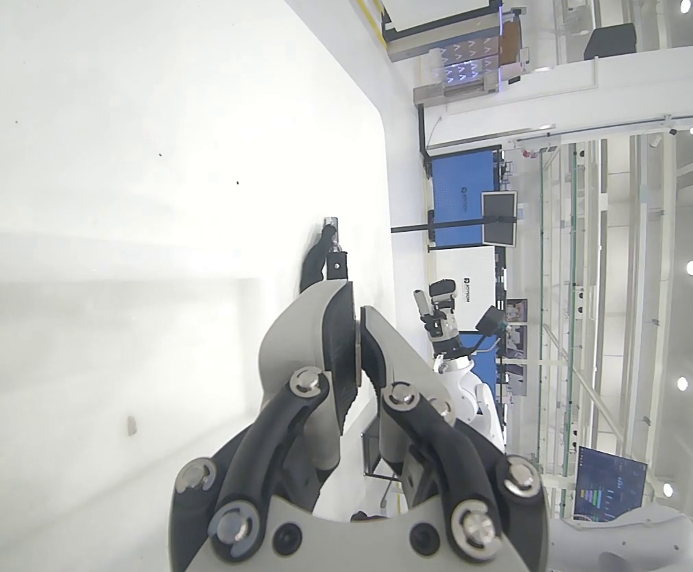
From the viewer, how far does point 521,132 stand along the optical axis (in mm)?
3929

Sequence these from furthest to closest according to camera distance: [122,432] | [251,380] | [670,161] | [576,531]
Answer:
[670,161], [576,531], [251,380], [122,432]

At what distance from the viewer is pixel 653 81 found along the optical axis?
3288 mm

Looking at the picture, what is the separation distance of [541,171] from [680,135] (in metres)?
1.769

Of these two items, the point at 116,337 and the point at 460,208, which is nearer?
the point at 116,337

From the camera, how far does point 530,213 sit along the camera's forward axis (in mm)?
5507

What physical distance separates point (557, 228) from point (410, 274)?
3.178m

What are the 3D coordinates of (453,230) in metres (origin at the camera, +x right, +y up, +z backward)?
(1.465, 0.762, -4.487)

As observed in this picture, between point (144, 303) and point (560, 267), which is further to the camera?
point (560, 267)

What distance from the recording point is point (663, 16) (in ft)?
11.851

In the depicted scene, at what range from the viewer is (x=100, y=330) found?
189mm

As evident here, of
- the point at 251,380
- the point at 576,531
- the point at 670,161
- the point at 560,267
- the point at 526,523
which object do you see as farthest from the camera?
the point at 560,267

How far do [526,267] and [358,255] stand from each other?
5918 millimetres

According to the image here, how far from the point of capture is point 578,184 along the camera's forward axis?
16.618 feet

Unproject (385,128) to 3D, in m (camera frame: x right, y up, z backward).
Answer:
(0.374, 1.496, -3.177)

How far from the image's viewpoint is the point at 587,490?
3375 mm

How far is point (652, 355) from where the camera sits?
427.8 centimetres

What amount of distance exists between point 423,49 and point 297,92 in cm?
361.5

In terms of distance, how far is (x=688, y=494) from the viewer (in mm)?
3615

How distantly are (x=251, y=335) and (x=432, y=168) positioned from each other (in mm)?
4575

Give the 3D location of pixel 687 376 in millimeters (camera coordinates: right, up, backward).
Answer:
(4641, -1205, -3957)

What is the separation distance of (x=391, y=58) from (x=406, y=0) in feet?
1.844

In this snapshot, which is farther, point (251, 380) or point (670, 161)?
point (670, 161)
